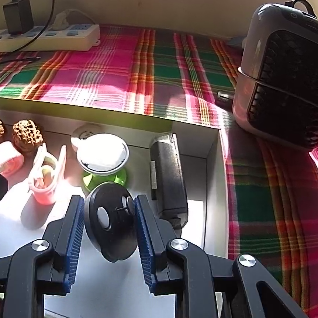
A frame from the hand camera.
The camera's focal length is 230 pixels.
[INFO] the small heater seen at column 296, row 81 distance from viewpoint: 164 millimeters
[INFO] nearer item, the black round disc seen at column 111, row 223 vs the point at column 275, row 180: the black round disc seen at column 111, row 223
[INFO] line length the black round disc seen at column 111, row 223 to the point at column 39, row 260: 41 millimeters
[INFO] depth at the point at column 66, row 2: 367 millimeters
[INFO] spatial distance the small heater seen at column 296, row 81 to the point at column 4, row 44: 444 millimeters
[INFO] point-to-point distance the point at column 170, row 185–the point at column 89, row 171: 51 millimeters
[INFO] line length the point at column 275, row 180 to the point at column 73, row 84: 244 millimeters
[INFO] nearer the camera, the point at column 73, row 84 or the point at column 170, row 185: the point at column 170, row 185
